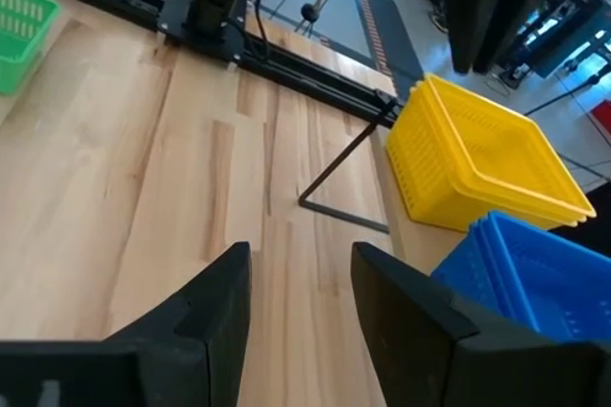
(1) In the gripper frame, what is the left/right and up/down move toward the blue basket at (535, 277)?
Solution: 7.4 inches to the right, then 4.4 inches down.
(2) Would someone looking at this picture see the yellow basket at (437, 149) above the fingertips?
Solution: Yes.
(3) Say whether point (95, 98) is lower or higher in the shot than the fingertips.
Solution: Higher.
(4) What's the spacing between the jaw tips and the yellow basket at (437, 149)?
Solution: 9.2 inches.
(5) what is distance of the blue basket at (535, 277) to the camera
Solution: 11.8 inches.
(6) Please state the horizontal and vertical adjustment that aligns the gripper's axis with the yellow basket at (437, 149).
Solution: 4.6 inches to the right, then 0.9 inches down.
